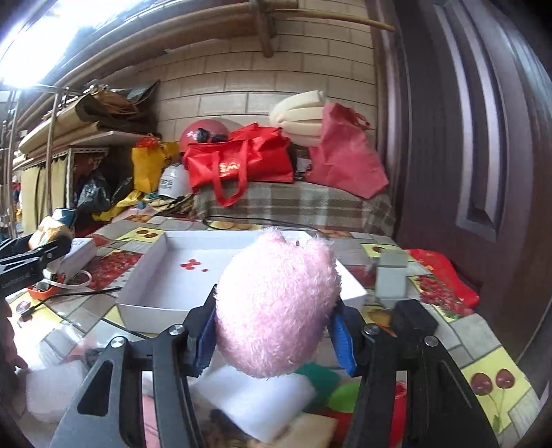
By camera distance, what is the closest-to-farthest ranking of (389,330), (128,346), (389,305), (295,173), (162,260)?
(128,346)
(389,330)
(389,305)
(162,260)
(295,173)

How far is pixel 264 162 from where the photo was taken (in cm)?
67.4

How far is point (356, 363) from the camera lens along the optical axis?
0.06 metres

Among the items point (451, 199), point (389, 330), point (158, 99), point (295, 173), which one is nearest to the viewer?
point (389, 330)

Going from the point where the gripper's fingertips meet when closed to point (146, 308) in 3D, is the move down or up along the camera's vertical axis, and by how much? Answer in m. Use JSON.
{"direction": "down", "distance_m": 0.039}

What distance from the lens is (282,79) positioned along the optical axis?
2.873 ft

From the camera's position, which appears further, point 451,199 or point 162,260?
point 451,199

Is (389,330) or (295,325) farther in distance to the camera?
(389,330)

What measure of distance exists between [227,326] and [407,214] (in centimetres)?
75.4

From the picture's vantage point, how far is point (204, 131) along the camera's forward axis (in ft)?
2.54

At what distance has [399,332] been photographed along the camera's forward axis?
0.21 meters

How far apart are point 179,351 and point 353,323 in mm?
71

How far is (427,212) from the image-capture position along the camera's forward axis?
63.4 centimetres

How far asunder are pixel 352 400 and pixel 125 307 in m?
0.24

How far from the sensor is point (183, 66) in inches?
34.12

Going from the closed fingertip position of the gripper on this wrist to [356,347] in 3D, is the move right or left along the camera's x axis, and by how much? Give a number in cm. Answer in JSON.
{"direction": "right", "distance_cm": 3.0}

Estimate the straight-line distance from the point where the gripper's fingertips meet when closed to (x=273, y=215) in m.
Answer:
0.61

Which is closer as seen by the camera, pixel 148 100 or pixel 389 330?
pixel 389 330

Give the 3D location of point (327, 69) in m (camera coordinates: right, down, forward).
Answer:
(0.279, -0.852, 0.836)

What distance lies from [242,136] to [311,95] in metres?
0.30

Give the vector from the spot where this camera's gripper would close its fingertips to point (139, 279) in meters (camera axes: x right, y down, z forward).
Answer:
(-0.186, 0.027, 0.118)

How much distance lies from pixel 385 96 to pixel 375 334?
98.5cm

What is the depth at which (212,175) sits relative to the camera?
685 mm

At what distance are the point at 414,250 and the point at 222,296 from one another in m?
0.76

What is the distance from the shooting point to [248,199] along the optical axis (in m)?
0.72

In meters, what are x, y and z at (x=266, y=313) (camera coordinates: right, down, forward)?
(-0.003, 0.032, 0.082)

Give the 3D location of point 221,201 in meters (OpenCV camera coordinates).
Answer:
(-0.179, -0.111, 0.715)
